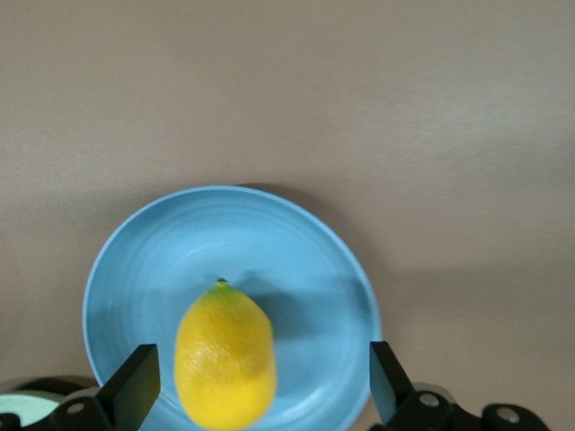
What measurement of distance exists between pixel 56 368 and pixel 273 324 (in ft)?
0.598

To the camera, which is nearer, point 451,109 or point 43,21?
point 451,109

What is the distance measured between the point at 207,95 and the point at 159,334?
17.1cm

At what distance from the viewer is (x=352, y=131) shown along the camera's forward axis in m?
0.229

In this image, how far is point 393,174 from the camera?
0.230m

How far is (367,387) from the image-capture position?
0.226 m

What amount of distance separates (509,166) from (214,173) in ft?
0.621

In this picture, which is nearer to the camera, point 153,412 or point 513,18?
point 513,18

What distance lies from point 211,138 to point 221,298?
0.105m

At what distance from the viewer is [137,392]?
126mm

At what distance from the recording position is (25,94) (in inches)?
9.90

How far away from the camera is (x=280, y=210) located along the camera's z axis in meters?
0.226

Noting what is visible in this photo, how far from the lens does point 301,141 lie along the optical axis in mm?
234

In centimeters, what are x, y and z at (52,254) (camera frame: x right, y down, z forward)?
(-17.7, 3.0, 26.7)

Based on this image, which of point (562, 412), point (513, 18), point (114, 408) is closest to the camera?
point (114, 408)

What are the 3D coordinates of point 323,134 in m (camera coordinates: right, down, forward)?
(0.023, -0.052, 0.232)

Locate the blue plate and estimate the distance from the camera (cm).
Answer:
(296, 262), 24.0 cm

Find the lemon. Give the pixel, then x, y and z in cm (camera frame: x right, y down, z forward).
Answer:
(226, 357), at (-3.3, 7.7, 19.4)

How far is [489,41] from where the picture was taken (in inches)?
8.36
